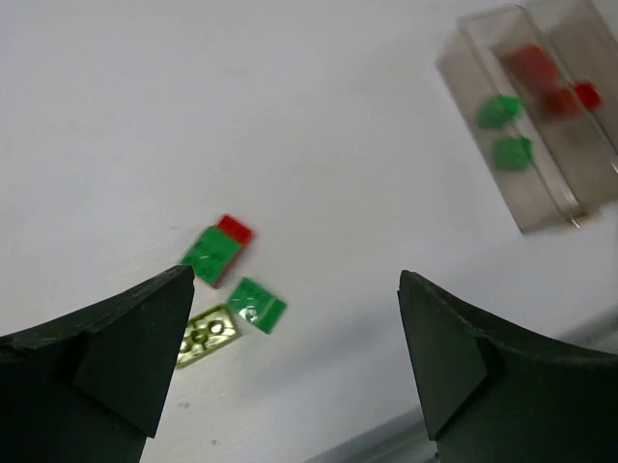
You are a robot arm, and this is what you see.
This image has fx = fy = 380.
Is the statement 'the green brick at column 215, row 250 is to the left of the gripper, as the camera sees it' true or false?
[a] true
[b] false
a
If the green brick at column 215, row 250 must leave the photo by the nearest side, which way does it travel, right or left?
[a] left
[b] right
a
